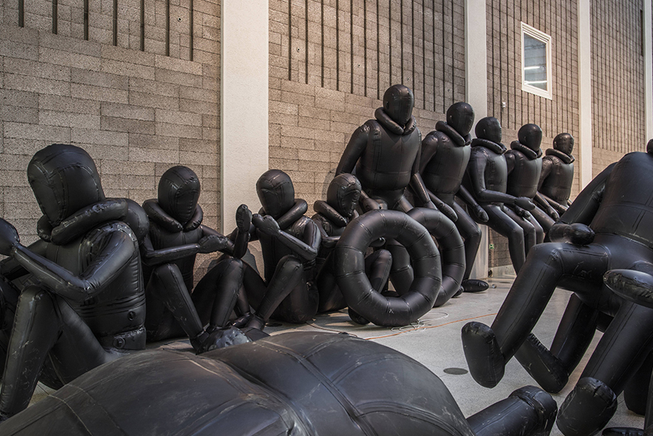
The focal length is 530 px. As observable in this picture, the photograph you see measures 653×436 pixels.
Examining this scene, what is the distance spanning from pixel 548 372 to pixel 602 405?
734 millimetres

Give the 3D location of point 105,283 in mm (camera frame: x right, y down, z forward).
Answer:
(-968, 285, 2340)

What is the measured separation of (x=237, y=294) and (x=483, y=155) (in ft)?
14.5

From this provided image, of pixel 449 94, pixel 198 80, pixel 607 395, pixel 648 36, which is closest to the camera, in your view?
pixel 607 395

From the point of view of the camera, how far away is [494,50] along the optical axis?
884 cm

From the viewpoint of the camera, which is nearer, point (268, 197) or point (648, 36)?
point (268, 197)

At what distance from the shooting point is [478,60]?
8363mm

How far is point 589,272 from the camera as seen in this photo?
101 inches

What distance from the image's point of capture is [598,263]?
256 centimetres

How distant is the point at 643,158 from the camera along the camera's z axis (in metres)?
2.81

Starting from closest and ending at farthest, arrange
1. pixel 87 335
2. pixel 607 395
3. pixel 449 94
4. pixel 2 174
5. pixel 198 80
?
pixel 607 395
pixel 87 335
pixel 2 174
pixel 198 80
pixel 449 94

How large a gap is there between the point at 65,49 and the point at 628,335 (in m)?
4.49

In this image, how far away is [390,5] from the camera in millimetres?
7035

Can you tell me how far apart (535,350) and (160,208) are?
9.05ft

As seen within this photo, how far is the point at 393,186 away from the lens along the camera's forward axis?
19.2 ft

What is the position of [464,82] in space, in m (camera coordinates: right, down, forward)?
(2.17, -2.12, 8.20)

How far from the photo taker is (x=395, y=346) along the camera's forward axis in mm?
3867

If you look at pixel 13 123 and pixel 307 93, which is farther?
pixel 307 93

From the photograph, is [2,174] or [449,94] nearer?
[2,174]

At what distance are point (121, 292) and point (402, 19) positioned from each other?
5.77 metres

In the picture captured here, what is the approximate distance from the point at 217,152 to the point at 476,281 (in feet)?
12.6

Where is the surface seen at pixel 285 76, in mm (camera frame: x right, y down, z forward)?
(-459, -1578, 5900)

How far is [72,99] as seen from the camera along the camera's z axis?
443cm
